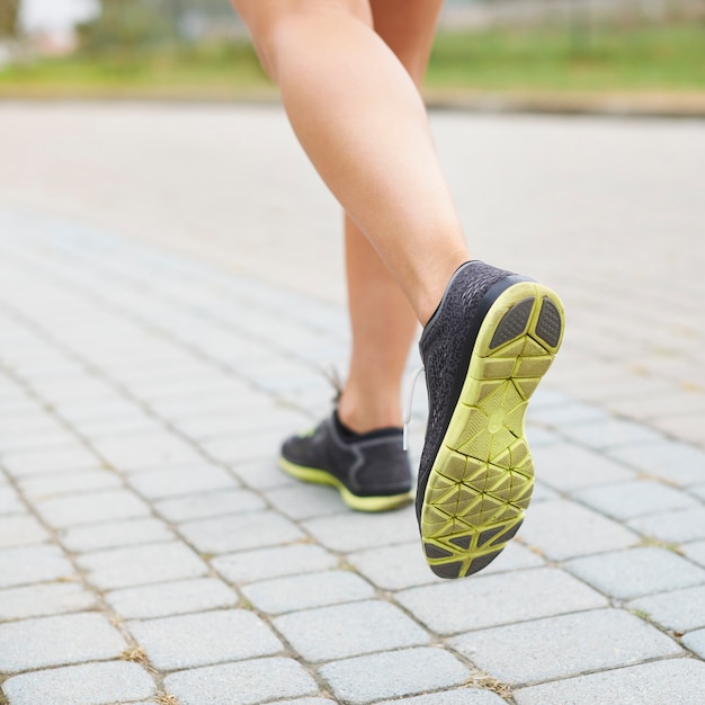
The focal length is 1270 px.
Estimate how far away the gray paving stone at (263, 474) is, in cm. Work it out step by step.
Endpoints: (234, 466), (294, 483)
Physical span ≈ 13.4 cm
Span in pixels = sqrt((294 - 234)^2 + (483 - 466)^2) = 62 px
Depth = focal length * physical span / span in pixels = 1270 * 13.4 / 62 = 274.5 cm
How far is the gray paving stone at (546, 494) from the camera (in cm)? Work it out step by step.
Endpoints: (531, 497), (558, 497)
Physical span ≈ 5.4 cm
Span in pixels = 558 - 531 = 27 px
Depth = focal length * physical span / span in pixels = 1270 * 5.4 / 27 = 254.0 cm
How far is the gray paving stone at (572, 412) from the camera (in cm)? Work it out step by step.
Endpoints: (526, 420), (600, 409)
Physical span ≈ 18.4 cm
Span in pixels = sqrt((600 - 526)^2 + (420 - 409)^2) = 75 px
Depth = focal length * physical span / span in pixels = 1270 * 18.4 / 75 = 311.6 cm
